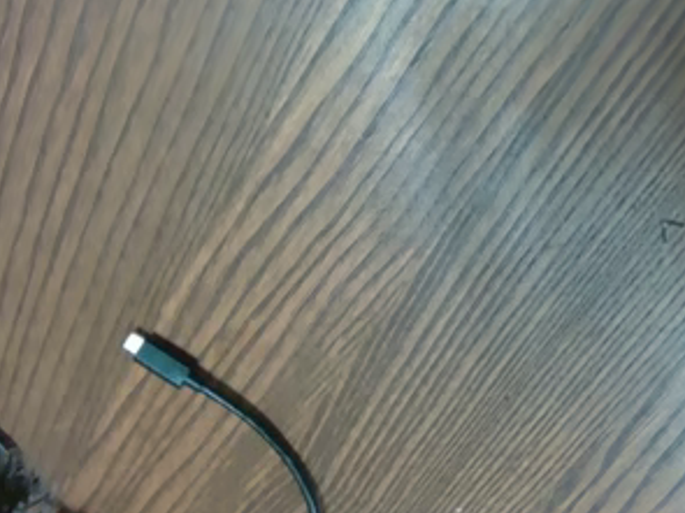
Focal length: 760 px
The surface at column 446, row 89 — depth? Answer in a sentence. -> The estimated depth of the surface at column 446, row 89 from the camera is 24.5 cm.
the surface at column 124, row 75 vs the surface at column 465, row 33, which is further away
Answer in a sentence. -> In this photo, of the surface at column 124, row 75 and the surface at column 465, row 33, the more distant one is the surface at column 124, row 75.
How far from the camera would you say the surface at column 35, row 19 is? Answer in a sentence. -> The camera sees the surface at column 35, row 19 at a depth of 28.1 cm.
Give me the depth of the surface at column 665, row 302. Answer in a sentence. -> The distance from the camera to the surface at column 665, row 302 comes out to 24.8 cm.
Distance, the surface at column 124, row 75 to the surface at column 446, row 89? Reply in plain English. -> Straight-line distance, the surface at column 124, row 75 to the surface at column 446, row 89: 11.9 cm.
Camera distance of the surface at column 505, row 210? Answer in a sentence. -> The distance between the lens and the surface at column 505, row 210 is 25.4 cm.
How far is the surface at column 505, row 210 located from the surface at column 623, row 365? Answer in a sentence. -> From the surface at column 505, row 210 to the surface at column 623, row 365 it is 7.0 cm.
